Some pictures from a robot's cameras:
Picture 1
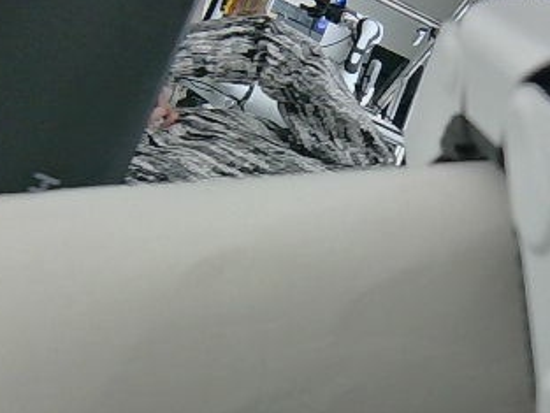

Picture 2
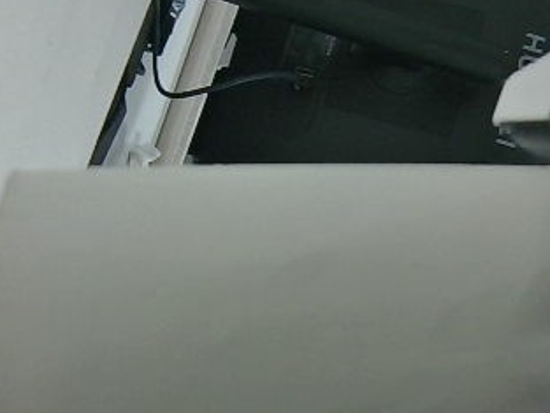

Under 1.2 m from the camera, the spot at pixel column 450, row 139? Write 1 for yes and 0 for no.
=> 1
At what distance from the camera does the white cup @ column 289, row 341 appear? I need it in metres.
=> Seen from the camera, the white cup @ column 289, row 341 lies at a depth of 0.110 m.
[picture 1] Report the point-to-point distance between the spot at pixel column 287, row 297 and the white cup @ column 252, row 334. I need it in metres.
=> A string stretched from the spot at pixel column 287, row 297 to the white cup @ column 252, row 334 would measure 0.007 m.
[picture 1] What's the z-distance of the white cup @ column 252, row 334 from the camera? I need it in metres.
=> Looking through the camera, the white cup @ column 252, row 334 is about 0.114 m away.
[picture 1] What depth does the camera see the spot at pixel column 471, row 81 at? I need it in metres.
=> The distance between the lens and the spot at pixel column 471, row 81 is 0.118 m.
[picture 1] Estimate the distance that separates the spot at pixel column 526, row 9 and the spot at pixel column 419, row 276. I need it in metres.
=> As the crow flies, the spot at pixel column 526, row 9 to the spot at pixel column 419, row 276 is 0.046 m.
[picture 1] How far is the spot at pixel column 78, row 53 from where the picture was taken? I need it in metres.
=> As far as I can tell, the spot at pixel column 78, row 53 is 0.684 m from the camera.
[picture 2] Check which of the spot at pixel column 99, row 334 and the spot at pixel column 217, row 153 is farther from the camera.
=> Out of the spot at pixel column 99, row 334 and the spot at pixel column 217, row 153, the one further from the camera is the spot at pixel column 217, row 153.
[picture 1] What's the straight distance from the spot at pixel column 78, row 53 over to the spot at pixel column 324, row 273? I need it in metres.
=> The distance of the spot at pixel column 78, row 53 from the spot at pixel column 324, row 273 is about 0.607 m.
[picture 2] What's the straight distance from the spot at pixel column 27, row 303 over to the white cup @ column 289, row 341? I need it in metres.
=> The segment joining the spot at pixel column 27, row 303 and the white cup @ column 289, row 341 has a length of 0.037 m.
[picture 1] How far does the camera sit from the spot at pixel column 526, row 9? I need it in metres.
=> Seen from the camera, the spot at pixel column 526, row 9 lies at a depth of 0.125 m.
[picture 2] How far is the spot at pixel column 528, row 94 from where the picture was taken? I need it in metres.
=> Looking through the camera, the spot at pixel column 528, row 94 is about 0.114 m away.
